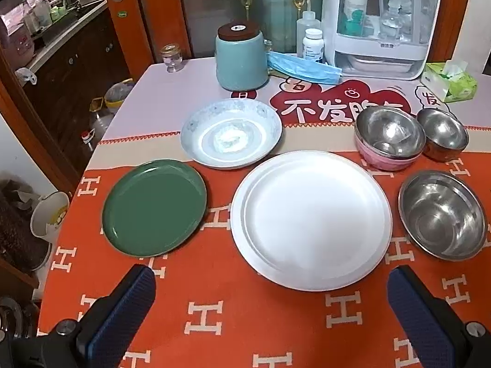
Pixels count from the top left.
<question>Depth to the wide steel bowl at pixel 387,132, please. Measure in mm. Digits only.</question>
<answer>445</answer>
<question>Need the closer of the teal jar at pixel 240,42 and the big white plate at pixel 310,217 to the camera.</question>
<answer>big white plate</answer>
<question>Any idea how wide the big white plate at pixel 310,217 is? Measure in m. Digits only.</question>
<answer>0.224</answer>
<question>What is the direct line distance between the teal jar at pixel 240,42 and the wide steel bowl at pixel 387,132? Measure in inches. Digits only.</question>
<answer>12.6</answer>
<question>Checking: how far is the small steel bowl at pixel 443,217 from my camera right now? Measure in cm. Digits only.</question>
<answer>38.3</answer>
